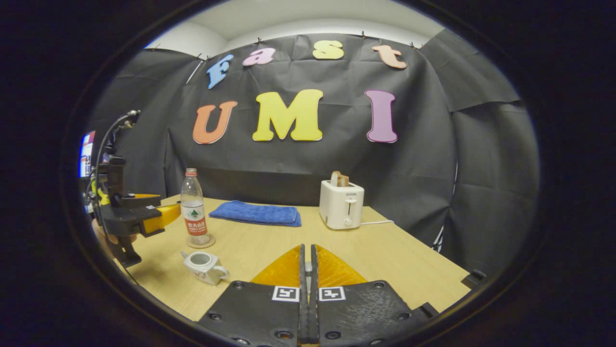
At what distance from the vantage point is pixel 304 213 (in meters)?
0.67

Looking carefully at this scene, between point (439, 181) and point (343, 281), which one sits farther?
point (439, 181)

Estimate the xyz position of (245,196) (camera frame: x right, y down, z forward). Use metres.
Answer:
(-0.347, 0.124, 0.778)

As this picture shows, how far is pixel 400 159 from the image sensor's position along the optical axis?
64.3cm

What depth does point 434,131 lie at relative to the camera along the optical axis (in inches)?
22.03

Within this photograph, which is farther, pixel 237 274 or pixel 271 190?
pixel 271 190

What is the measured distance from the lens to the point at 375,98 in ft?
2.02

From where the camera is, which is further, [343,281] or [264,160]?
[264,160]

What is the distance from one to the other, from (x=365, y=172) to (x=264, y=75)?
34.75 inches

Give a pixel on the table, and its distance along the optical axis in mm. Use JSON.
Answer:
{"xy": [385, 250], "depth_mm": 349}

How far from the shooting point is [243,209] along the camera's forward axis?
24.14 inches

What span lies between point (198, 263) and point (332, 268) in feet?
0.81

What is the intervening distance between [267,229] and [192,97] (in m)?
1.24

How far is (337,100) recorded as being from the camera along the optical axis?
69.0 cm

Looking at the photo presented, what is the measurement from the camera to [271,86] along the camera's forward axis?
742mm

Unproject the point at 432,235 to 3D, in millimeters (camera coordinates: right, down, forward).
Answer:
(671, 364, 584)

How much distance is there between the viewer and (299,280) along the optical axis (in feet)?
0.26

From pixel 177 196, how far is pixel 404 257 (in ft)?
3.87
